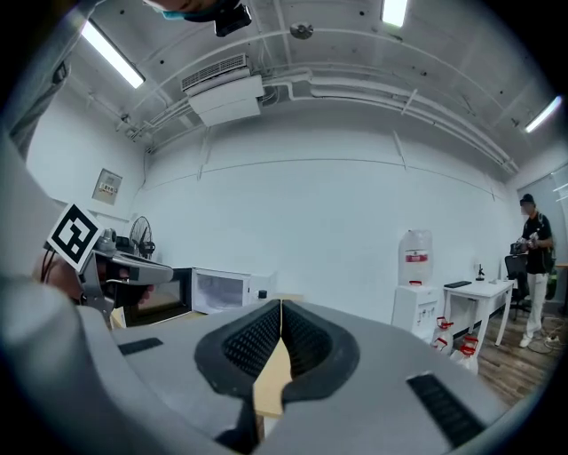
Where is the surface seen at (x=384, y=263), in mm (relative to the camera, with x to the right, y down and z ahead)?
(917, 294, 1041)

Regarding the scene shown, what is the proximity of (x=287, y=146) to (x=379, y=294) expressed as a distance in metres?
1.83

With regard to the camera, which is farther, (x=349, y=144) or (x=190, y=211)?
(x=190, y=211)

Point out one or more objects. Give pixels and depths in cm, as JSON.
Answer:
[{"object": "microwave", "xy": [222, 291], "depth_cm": 82.4}]

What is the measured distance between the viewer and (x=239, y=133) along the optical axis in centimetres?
162.2

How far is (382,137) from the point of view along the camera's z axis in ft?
4.20

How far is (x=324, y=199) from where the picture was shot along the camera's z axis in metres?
1.24

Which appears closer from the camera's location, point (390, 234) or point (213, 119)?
point (390, 234)

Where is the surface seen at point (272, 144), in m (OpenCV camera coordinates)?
(-0.149, -1.066, 1.480)

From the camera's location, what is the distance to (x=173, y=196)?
1.58 m

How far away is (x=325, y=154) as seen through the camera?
4.408ft

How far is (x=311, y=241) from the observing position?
1.19 meters

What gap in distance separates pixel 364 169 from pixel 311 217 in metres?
0.80

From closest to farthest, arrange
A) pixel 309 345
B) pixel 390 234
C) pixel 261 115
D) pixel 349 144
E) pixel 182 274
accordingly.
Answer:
pixel 309 345 < pixel 182 274 < pixel 390 234 < pixel 349 144 < pixel 261 115

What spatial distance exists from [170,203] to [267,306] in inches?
87.93

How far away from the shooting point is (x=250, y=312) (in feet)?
0.28

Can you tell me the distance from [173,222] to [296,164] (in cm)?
173.4

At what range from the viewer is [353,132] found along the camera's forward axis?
1.35 metres
